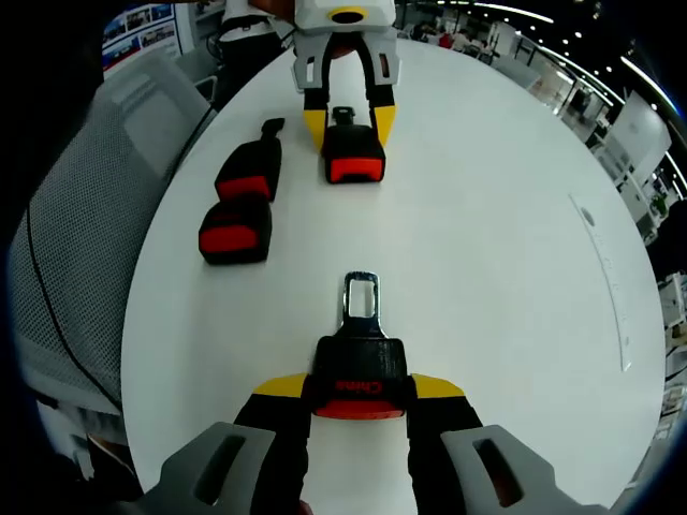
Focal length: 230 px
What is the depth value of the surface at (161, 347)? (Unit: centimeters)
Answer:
12.6 centimeters
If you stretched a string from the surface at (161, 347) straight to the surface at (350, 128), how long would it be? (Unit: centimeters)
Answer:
26.2 centimeters
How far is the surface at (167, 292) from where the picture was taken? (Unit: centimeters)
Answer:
14.6 centimeters
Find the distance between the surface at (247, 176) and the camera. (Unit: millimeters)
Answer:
157 millimeters
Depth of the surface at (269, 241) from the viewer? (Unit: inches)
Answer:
6.3 inches
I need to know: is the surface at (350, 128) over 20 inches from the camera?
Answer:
Nope
